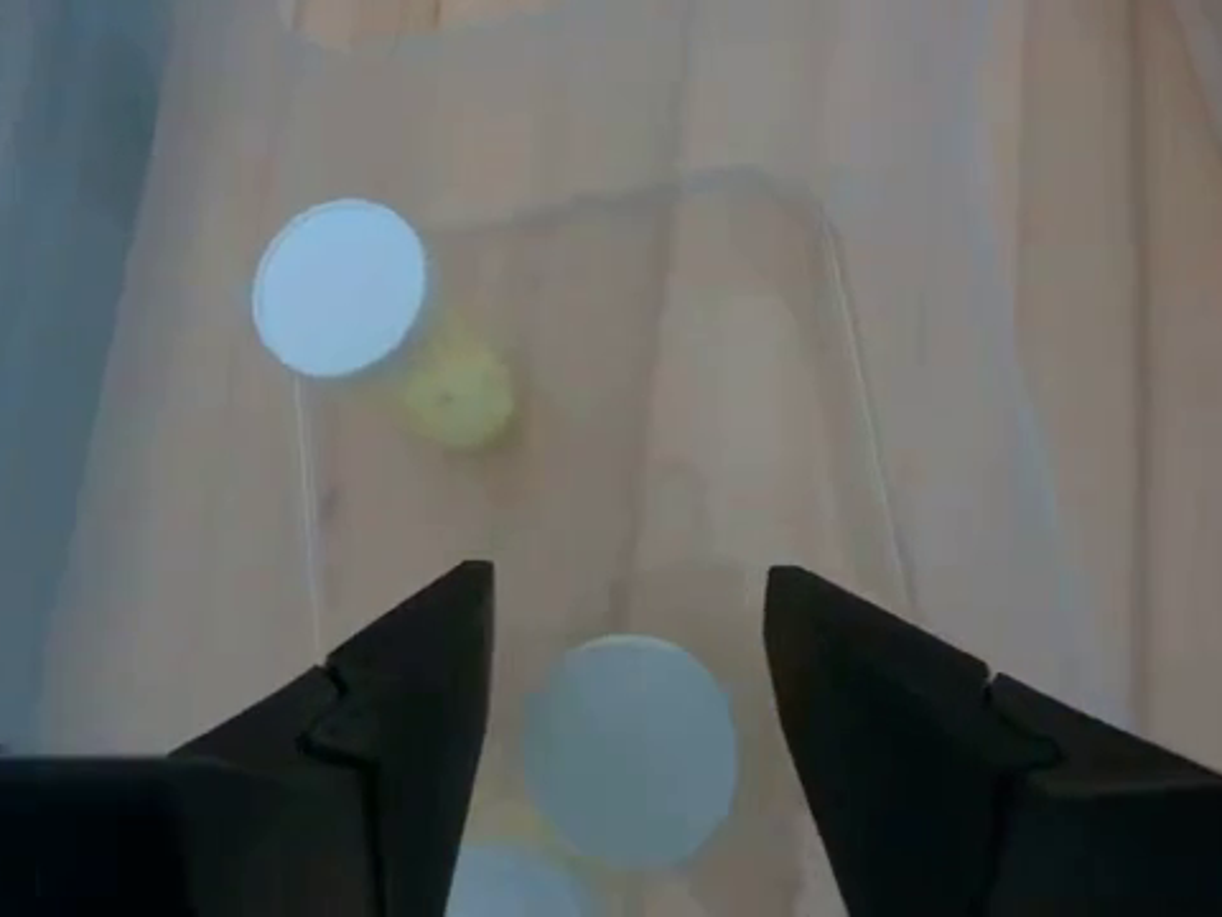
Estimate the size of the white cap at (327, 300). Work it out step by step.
Physical size ~ 2.3 cm
Edges: (274, 354), (406, 222)
Apparent size = sqrt((406 - 274)**2 + (354 - 222)**2) = 187 px
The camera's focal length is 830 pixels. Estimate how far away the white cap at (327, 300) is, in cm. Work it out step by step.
Distance = focal length * physical size / apparent size = 830 * 2.3 / 187 = 10.2 cm
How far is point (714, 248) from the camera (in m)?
0.160
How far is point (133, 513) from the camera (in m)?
0.169
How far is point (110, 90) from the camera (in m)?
0.183
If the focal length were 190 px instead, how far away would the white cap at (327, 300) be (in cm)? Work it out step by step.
Distance = focal length * physical size / apparent size = 190 * 2.3 / 187 = 2.3 cm
